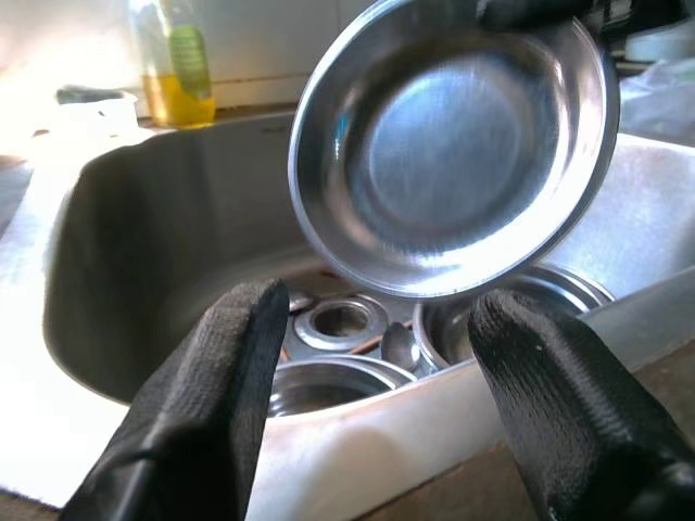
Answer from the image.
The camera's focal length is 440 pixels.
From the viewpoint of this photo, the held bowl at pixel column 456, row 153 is 10.6 in away.
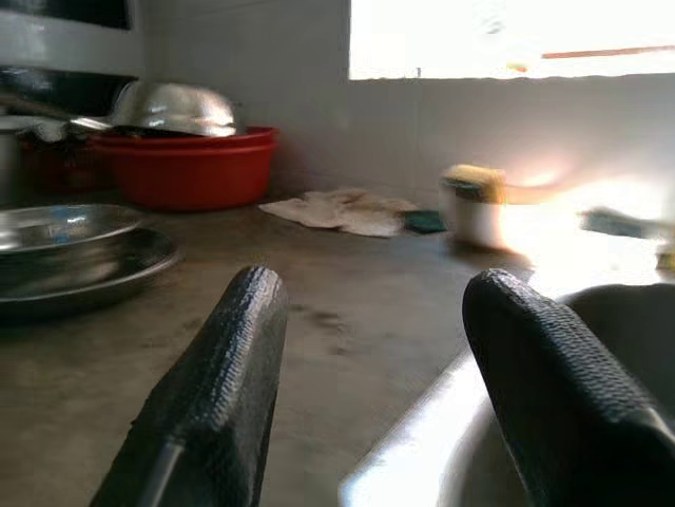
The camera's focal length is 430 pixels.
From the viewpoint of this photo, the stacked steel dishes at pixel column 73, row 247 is 12.1 in away.
